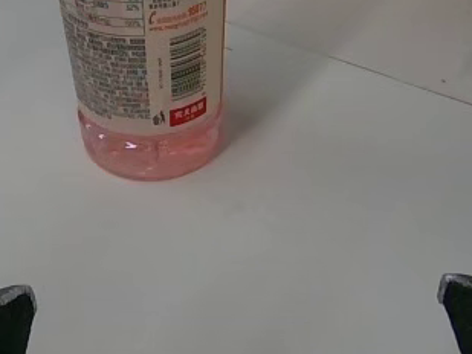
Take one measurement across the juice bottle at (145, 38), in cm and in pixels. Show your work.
True span: about 5.7 cm
Edge pixels: (66, 38), (223, 38)
Apparent span = 223 - 66 = 157 px
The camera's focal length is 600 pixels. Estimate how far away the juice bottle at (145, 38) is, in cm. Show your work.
Distance = focal length * true span / apparent span = 600 * 5.7 / 157 = 21.8 cm
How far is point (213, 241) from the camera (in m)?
0.23
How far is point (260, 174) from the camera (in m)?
0.26
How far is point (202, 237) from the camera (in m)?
0.24
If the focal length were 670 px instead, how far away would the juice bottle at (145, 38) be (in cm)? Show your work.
Distance = focal length * true span / apparent span = 670 * 5.7 / 157 = 24.3 cm
